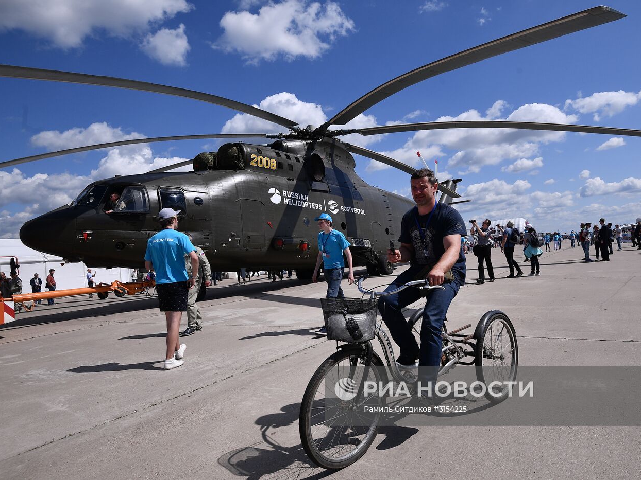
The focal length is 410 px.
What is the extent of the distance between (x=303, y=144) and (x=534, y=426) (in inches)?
439

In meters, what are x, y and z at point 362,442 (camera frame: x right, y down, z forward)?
(0.26, 1.24, 2.50)

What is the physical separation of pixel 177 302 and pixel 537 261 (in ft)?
34.0

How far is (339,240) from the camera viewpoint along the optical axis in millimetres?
6009

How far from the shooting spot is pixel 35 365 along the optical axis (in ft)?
17.1

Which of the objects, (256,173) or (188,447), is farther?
(256,173)

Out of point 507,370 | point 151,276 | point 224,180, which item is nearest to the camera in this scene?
point 507,370

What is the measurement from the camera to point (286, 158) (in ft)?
40.2

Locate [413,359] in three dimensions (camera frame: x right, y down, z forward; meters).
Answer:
(0.66, 0.85, 2.88)

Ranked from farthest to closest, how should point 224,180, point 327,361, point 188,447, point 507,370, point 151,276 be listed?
point 151,276, point 224,180, point 507,370, point 188,447, point 327,361

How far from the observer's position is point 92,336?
693 cm

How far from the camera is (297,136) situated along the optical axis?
12.9m

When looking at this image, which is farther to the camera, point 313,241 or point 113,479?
point 313,241

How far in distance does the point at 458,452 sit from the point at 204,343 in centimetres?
419

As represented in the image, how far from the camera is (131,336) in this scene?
666cm

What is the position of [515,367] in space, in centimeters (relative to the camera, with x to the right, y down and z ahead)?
(165, 108, 344)

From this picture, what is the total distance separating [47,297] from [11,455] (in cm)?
718

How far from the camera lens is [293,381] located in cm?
385

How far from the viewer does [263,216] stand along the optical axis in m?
11.1

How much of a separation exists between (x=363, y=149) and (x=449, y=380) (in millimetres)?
10859

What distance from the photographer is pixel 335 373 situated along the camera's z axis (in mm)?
2361

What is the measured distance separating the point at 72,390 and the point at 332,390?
3.14 meters

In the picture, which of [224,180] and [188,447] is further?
[224,180]
